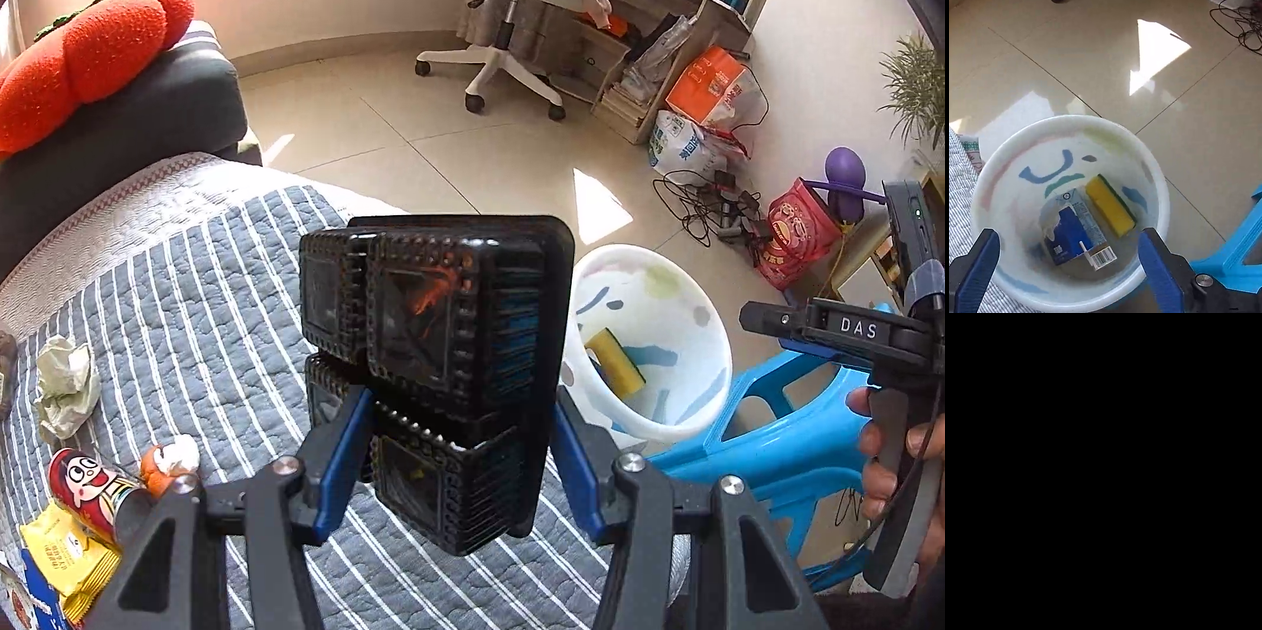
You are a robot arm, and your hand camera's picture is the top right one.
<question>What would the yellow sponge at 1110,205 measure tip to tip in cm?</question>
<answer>about 9.1 cm</answer>
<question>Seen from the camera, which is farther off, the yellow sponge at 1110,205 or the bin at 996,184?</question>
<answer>the yellow sponge</answer>
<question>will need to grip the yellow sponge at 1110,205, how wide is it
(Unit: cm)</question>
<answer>about 3.6 cm</answer>
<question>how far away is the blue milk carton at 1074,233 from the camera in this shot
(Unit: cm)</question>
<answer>about 32.5 cm</answer>
